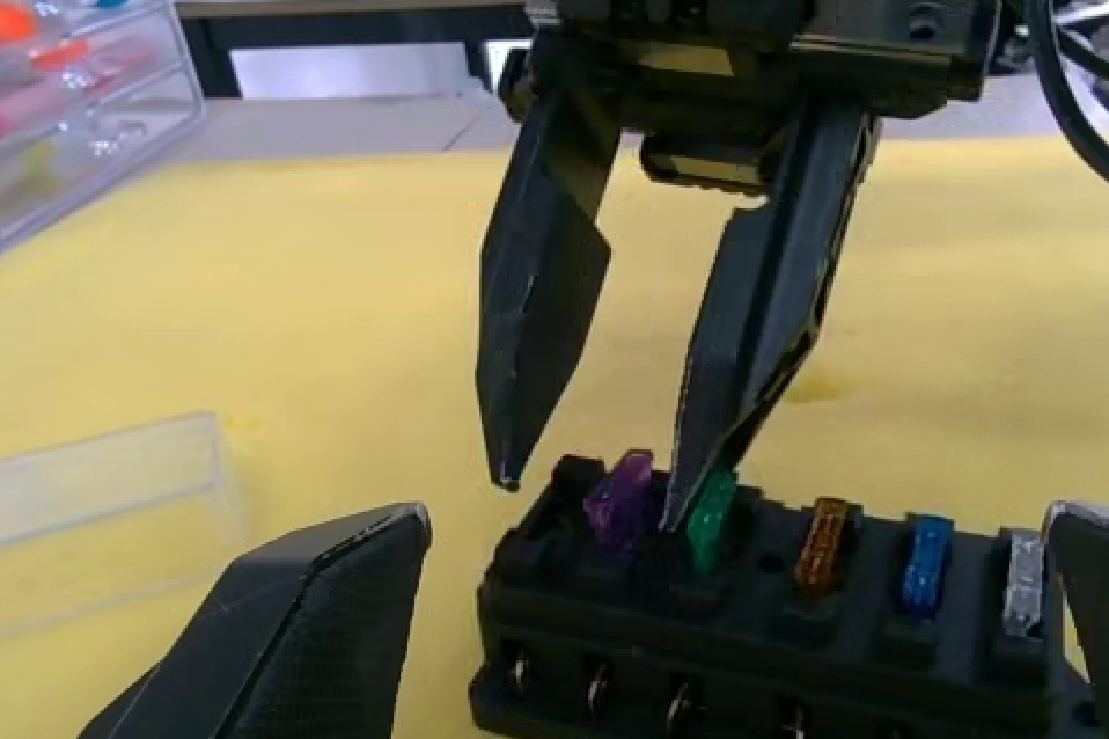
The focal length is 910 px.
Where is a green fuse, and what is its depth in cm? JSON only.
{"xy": [709, 513], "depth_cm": 15.6}
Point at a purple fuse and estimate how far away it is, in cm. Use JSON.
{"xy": [617, 508], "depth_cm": 15.9}
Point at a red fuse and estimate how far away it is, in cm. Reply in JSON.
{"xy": [818, 577], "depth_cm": 14.8}
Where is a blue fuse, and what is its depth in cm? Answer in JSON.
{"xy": [931, 531], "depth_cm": 15.2}
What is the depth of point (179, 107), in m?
0.613
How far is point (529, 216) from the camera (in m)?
0.164
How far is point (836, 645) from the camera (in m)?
0.142
